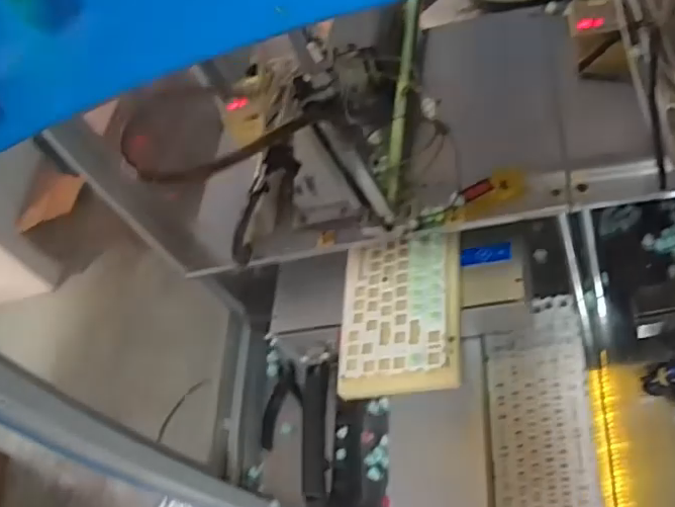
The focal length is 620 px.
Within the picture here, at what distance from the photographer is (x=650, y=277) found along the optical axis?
84.1 centimetres

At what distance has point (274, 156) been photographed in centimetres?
63.1

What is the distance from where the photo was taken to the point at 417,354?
700mm

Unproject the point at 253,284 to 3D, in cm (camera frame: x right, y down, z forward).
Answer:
(-14.8, 5.1, 107.7)

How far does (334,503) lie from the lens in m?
0.854

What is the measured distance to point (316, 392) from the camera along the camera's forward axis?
0.860 meters

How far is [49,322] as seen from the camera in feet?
7.678

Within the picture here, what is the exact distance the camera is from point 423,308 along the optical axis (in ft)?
2.396

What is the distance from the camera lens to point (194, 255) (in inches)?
37.58

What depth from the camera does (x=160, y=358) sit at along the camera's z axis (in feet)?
6.669

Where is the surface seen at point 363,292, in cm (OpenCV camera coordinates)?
(3.3, 4.8, 77.9)

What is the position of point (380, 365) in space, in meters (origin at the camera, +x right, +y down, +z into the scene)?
(0.048, 0.129, 0.718)
